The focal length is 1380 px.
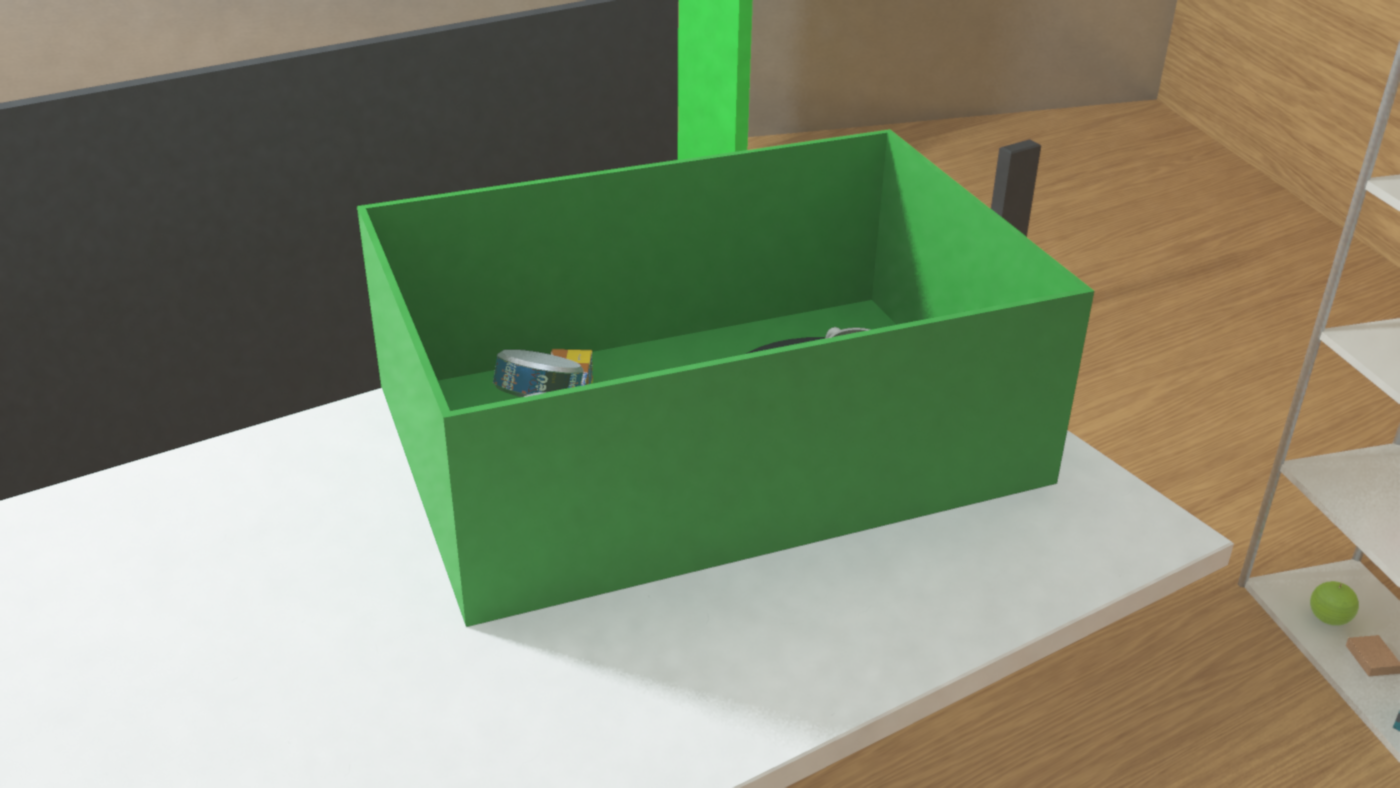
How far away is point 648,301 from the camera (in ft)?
5.138

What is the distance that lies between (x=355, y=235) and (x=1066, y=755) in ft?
4.659

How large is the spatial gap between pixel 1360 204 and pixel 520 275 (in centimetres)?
145.6

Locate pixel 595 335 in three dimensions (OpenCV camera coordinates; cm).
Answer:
(-11.8, -6.6, 156.4)

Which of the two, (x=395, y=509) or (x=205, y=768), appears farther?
(x=395, y=509)

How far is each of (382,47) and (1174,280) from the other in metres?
2.586

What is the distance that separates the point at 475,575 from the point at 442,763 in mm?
166

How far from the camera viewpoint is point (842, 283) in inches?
65.11

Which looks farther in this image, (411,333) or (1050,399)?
(1050,399)

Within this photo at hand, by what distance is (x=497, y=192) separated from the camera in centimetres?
142.8

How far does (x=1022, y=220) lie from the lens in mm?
3307

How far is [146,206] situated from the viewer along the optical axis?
64.73 inches

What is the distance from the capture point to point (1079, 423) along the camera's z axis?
122.75 inches

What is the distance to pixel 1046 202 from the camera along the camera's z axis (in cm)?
408.2

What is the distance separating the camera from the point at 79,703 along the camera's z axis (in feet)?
3.667

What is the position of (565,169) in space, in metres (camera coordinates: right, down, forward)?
(-0.188, -0.315, 1.938)

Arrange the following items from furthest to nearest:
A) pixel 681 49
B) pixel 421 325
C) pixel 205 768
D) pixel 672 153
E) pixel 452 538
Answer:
pixel 681 49, pixel 672 153, pixel 421 325, pixel 452 538, pixel 205 768

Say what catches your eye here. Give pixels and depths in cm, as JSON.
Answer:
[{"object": "can", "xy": [534, 373], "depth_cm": 130.9}]
